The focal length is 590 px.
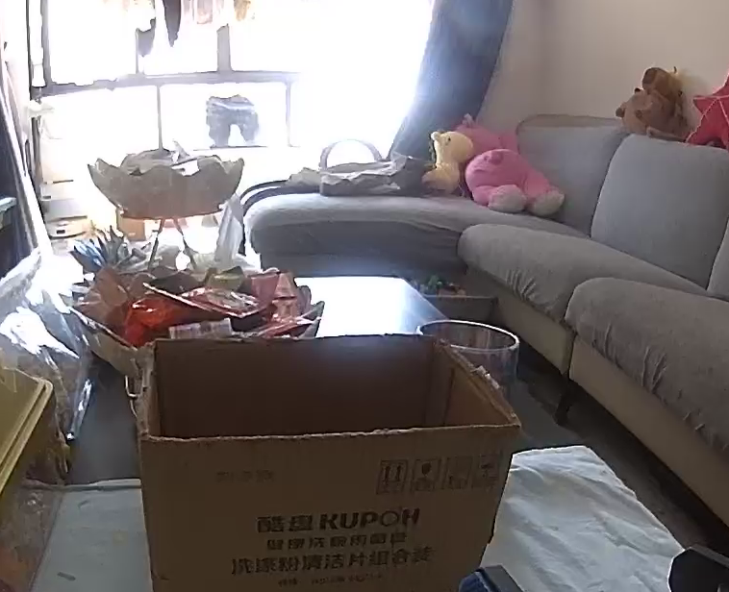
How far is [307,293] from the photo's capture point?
0.725 metres

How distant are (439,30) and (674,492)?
232.5 cm

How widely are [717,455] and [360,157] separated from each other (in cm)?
327.2

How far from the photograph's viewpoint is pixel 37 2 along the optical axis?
11.387ft

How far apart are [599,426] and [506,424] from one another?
4.353 feet

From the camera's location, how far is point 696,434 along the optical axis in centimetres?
101.1

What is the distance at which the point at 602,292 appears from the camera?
1.352m

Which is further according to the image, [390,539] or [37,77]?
[37,77]

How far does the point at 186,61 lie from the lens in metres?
3.967

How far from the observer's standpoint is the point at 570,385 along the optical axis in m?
1.530

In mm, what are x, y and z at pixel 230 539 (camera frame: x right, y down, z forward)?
(-77, 145, 325)

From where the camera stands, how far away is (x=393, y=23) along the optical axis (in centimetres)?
357.4

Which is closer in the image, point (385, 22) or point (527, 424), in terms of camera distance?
point (527, 424)

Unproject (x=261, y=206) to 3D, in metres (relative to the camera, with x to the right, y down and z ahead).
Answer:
(-0.359, -0.326, 2.090)

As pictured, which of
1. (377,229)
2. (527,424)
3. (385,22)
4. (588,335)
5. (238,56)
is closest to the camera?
(588,335)

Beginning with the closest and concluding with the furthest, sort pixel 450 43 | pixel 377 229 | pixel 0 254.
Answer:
pixel 377 229, pixel 0 254, pixel 450 43

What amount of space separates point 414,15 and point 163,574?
359.2 centimetres

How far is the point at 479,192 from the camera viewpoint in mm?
2519

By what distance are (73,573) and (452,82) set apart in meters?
2.878

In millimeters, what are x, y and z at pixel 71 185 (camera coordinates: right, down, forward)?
(-1980, -843, 3729)

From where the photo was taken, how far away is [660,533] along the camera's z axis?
0.487 metres

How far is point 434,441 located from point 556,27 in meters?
3.013
